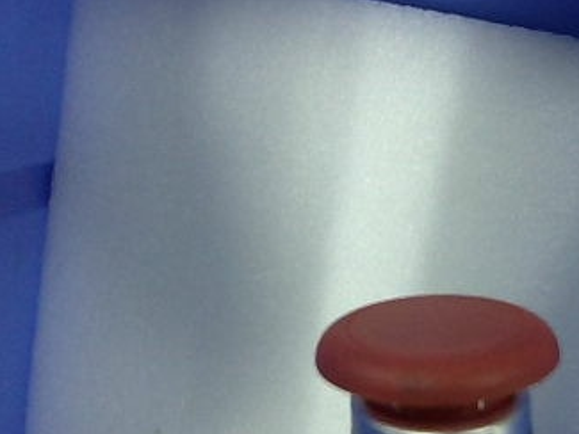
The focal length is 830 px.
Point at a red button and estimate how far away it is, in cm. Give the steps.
Location: (439, 363)
Opposite edges: (316, 362), (558, 362)
Span in the image = 558 − 316 = 242 px
Real span ≈ 4.0 cm
Depth = focal length × real span / span in the image = 830 × 4.0 / 242 = 13.7 cm
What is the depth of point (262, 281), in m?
0.216
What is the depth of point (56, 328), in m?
0.216
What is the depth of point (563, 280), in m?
0.217
